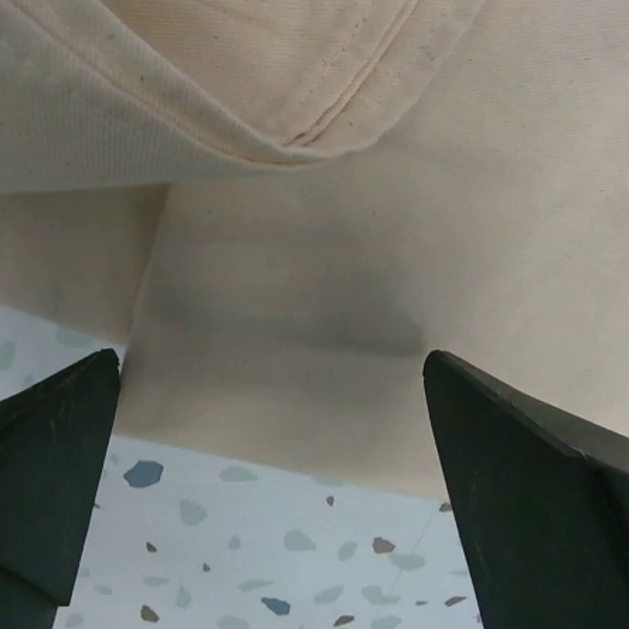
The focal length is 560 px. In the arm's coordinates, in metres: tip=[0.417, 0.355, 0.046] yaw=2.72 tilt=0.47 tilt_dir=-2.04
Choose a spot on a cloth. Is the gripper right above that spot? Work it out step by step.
Cloth: pixel (427, 150)
Going straight down, the gripper lands at: (270, 358)
Error right in the picture: about 0.036 m
Error up in the picture: about 0.056 m
Picture right, in the arm's axes = (cos(yaw), sin(yaw)) = (cos(2.72), sin(2.72)) = (-0.912, 0.409)
Picture up, in the arm's axes = (-sin(yaw), cos(yaw)) = (-0.409, -0.912)
Move = error right * picture right + error up * picture up = 0.036 * (-0.912, 0.409) + 0.056 * (-0.409, -0.912) = (-0.056, -0.036) m
Goal = tip + move = (0.417, 0.355) + (-0.056, -0.036) = (0.361, 0.319) m
Length of the move = sqrt((-0.056)^2 + (-0.036)^2) = 0.067 m
Lined up (within 0.02 m)? 0.067 >= 0.02, so no
